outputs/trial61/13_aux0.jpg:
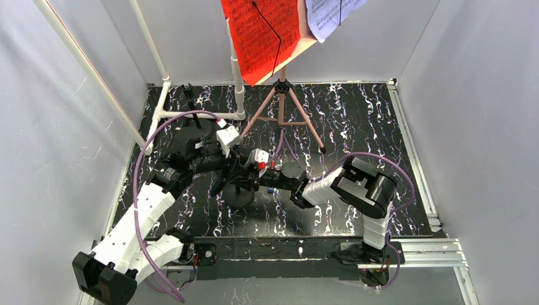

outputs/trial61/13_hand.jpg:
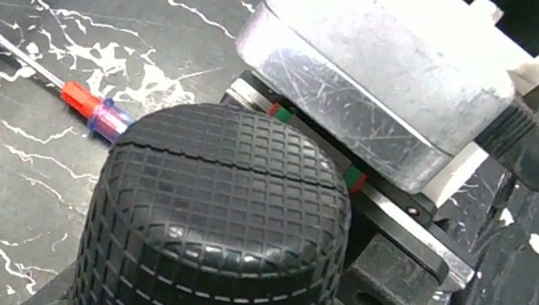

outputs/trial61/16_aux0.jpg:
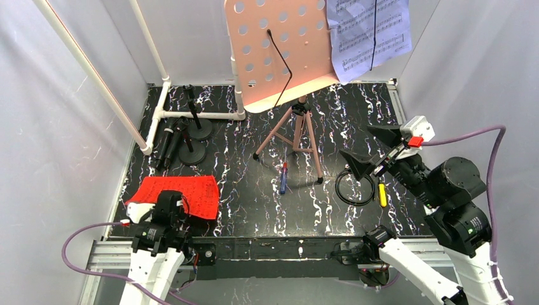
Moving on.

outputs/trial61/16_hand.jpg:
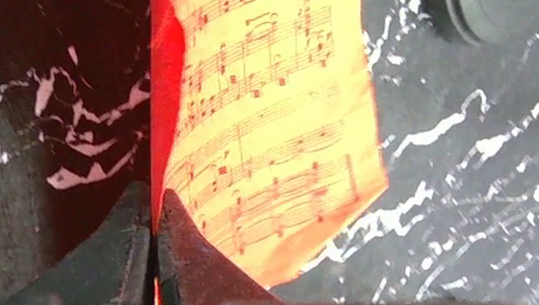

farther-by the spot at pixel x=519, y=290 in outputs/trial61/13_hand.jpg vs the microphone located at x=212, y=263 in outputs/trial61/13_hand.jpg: 322 mm
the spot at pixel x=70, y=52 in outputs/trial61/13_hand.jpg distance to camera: 376 mm
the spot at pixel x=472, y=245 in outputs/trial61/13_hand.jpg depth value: 400 mm
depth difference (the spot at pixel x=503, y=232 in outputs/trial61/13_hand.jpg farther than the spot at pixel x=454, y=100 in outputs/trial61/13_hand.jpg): 314 mm
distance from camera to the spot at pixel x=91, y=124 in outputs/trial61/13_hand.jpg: 354 mm
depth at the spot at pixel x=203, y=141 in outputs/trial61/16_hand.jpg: 223 mm
